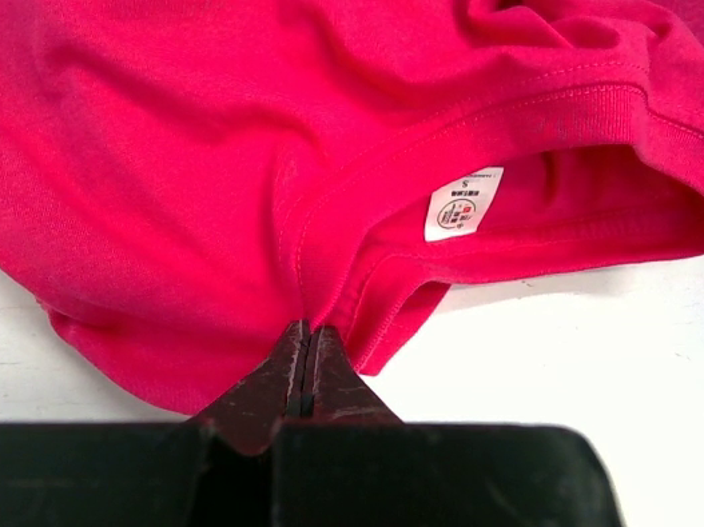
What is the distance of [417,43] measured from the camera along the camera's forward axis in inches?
6.98

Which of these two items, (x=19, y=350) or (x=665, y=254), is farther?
(x=665, y=254)

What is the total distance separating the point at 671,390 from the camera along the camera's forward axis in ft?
0.851

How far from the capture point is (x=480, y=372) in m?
0.227

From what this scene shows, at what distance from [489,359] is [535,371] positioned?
2.4cm

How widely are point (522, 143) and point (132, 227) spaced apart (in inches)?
5.04

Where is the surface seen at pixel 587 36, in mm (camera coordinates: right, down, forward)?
(76, -74, 174)

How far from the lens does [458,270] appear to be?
0.664 ft

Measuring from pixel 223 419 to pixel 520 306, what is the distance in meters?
0.181

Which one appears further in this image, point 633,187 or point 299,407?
point 633,187

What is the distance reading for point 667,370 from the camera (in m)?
0.258

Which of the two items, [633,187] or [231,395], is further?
[633,187]

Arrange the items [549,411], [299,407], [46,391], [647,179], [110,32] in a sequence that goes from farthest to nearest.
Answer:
1. [549,411]
2. [647,179]
3. [46,391]
4. [110,32]
5. [299,407]

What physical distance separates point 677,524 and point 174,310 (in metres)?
0.266

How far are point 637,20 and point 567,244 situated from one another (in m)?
0.083

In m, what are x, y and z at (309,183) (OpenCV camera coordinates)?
(-0.014, -0.027, 0.175)

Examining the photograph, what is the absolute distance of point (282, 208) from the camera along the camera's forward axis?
0.559 ft

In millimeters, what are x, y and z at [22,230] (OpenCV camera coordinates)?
(-98, -10, 151)

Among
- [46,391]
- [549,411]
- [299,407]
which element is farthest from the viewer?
[549,411]

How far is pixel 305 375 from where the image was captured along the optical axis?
10.3 cm

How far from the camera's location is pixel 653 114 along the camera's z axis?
0.576 feet

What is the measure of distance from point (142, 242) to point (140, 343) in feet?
0.115

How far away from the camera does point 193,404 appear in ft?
0.561
